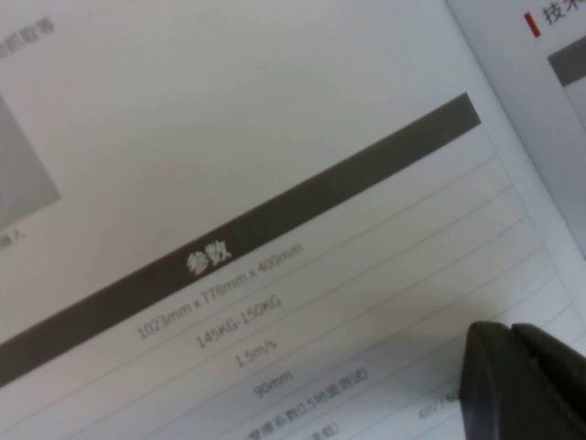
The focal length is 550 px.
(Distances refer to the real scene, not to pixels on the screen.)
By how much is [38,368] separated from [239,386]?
0.049m

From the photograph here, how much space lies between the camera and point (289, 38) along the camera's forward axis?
5.53 inches

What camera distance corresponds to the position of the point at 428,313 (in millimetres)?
147

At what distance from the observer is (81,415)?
13.5cm

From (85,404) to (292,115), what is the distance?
8.8 cm

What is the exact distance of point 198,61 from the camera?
0.138m

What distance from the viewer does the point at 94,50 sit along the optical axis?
13.4 cm

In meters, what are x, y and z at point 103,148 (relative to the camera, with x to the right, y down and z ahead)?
(-0.046, -0.019, 0.136)

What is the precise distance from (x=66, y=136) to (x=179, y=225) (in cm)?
3.4

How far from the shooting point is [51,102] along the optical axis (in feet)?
0.438

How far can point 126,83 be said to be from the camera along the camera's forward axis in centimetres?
13.6

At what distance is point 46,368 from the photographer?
0.135m

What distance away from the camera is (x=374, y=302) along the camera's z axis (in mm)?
144

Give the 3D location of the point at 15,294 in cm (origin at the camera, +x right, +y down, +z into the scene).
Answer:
(-6.5, 1.6, 13.2)

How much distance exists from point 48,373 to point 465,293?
108mm

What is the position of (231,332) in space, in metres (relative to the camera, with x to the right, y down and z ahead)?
(-0.015, 0.026, 0.140)
